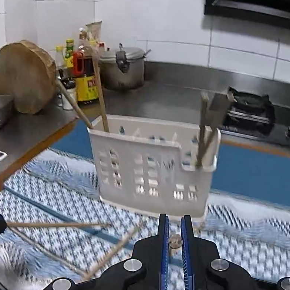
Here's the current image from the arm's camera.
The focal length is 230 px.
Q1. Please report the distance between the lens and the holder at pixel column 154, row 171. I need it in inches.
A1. 12.9 inches

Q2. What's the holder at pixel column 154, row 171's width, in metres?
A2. 0.186 metres

